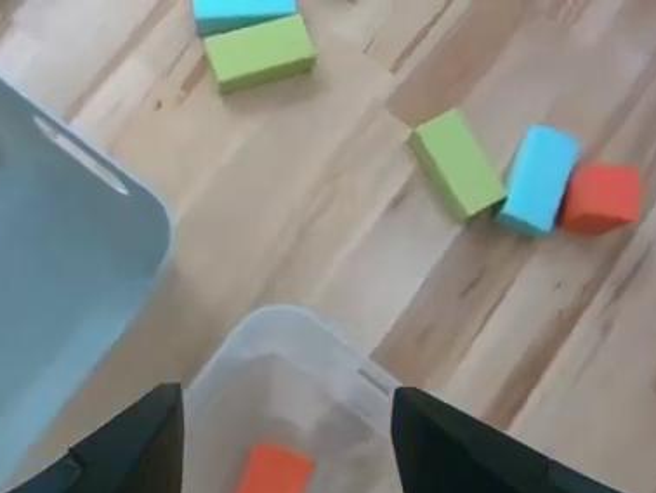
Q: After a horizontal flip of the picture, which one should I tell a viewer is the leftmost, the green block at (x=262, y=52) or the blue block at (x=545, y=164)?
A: The blue block
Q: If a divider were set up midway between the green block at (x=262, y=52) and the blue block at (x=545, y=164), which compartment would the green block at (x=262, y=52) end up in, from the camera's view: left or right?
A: Left
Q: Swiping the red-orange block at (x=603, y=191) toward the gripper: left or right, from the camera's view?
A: Left
